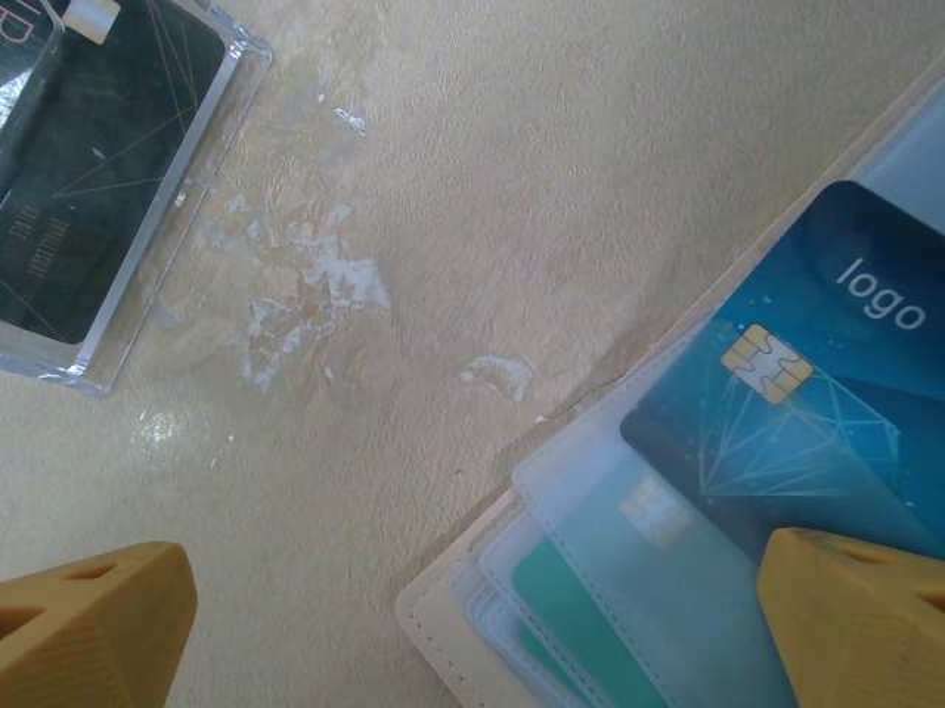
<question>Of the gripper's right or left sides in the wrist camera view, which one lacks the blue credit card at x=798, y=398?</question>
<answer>left</answer>
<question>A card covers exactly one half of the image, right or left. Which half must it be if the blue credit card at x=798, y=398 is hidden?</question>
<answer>right</answer>
